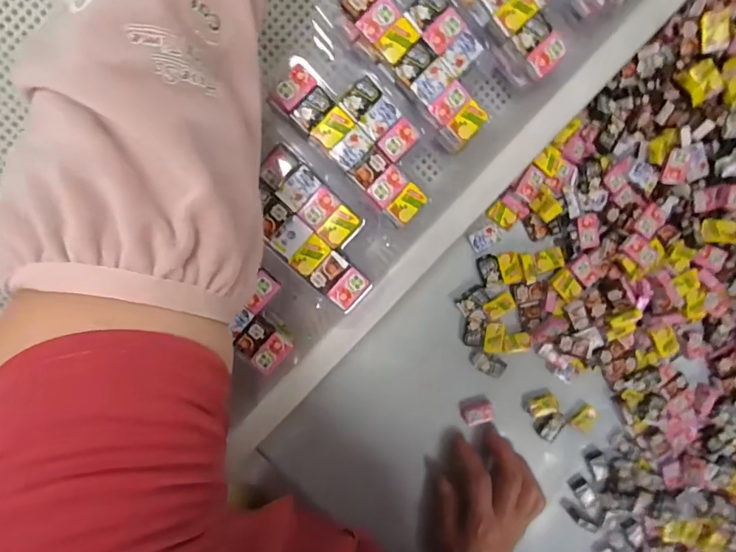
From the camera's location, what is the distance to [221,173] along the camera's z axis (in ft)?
0.561

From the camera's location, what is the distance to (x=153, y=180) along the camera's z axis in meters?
0.161

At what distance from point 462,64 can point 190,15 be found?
0.176m

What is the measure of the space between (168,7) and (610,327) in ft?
1.222

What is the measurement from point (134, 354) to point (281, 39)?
0.259 meters

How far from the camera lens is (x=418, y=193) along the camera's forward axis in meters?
0.299

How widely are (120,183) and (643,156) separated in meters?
0.373

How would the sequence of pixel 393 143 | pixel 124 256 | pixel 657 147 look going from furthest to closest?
pixel 657 147 → pixel 393 143 → pixel 124 256

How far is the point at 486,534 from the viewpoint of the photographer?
0.375m

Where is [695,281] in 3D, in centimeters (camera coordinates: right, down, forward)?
(26.6, 0.4, 36.6)

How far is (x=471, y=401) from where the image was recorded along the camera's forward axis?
0.402m

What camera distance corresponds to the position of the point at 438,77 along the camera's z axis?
0.289 metres

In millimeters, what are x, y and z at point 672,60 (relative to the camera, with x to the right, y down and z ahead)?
(235, -166, 348)

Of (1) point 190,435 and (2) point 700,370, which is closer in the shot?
(1) point 190,435

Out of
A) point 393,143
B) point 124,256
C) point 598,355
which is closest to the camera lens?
point 124,256

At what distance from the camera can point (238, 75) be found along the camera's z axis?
202 mm

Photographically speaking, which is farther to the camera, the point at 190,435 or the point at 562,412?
the point at 562,412

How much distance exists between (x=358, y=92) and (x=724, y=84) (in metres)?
0.288

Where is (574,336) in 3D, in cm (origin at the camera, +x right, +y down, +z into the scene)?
(17.4, 5.1, 38.0)

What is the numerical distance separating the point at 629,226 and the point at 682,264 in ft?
0.169

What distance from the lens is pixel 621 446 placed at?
421 millimetres

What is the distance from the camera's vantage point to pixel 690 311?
38.1 cm
